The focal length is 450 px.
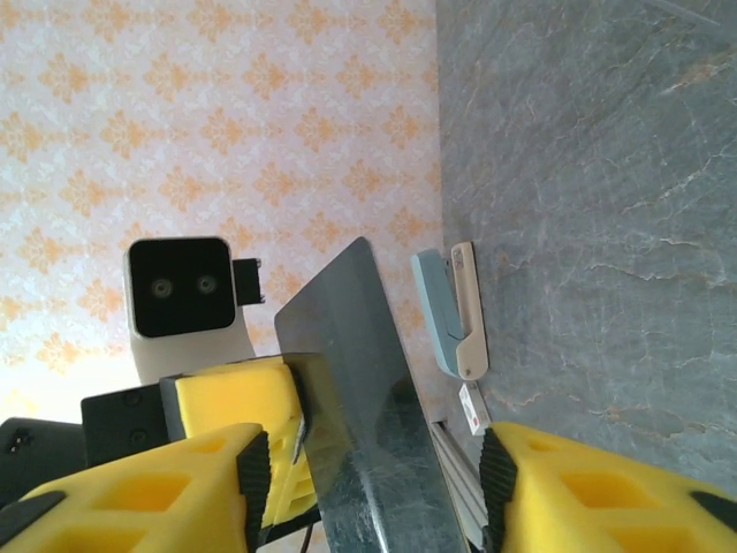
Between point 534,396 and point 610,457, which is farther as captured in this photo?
point 534,396

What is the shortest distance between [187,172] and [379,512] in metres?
0.584

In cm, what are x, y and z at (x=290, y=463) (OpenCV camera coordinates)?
(-2.3, 5.3, 12.5)

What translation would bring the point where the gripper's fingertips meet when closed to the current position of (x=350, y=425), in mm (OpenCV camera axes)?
(-6, 0, 9)

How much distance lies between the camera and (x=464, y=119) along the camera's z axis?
49.7 centimetres

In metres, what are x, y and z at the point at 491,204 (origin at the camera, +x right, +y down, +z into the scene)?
(0.119, -0.069, 0.454)

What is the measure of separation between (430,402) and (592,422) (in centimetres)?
38.3

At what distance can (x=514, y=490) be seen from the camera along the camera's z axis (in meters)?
0.074

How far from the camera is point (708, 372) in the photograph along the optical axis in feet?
0.744

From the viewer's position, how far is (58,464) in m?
0.205

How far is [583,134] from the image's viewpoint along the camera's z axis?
0.305 m

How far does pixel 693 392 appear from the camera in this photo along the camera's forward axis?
23.6cm

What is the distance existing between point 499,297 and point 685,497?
404 millimetres

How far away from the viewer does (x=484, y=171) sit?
46.3cm

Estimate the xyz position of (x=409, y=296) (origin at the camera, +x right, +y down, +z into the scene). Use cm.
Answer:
(5.3, 3.5, 66.6)

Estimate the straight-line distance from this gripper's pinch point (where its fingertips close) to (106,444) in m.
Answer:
0.116

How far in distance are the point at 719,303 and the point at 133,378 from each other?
0.656 metres

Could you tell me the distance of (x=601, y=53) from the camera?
0.922ft

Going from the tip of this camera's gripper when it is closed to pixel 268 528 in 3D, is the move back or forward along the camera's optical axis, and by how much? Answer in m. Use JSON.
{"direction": "forward", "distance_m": 0.052}

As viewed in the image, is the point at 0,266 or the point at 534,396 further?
the point at 0,266

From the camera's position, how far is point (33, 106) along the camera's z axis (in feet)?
1.799

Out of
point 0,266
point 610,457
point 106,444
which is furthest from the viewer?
point 0,266

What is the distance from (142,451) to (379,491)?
108 millimetres

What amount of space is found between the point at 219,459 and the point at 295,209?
0.572 meters

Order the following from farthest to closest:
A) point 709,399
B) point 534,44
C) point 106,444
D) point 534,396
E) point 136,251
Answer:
point 534,396 → point 534,44 → point 709,399 → point 136,251 → point 106,444

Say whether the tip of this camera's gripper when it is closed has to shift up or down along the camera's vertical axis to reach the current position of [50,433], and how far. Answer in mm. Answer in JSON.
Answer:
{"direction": "down", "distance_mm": 41}

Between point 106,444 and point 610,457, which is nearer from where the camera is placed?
point 610,457
